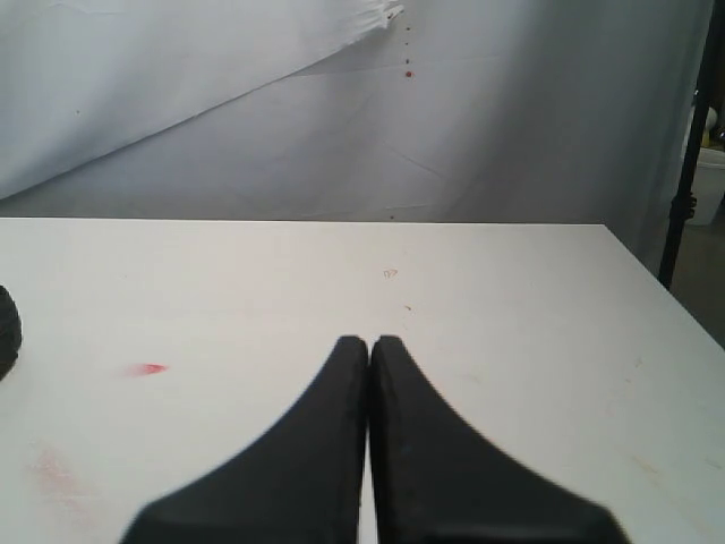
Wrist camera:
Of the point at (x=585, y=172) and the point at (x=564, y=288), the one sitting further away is the point at (x=585, y=172).
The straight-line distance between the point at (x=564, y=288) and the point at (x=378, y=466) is 0.524 metres.
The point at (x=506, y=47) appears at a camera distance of 0.906 metres.
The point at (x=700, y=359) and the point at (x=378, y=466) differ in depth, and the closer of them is the point at (x=378, y=466).
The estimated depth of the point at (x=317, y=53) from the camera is 0.896 metres.
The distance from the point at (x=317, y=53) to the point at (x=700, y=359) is 0.685 metres.
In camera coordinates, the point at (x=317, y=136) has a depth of 0.959 metres.
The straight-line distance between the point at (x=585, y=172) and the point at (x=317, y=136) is 0.479 metres.
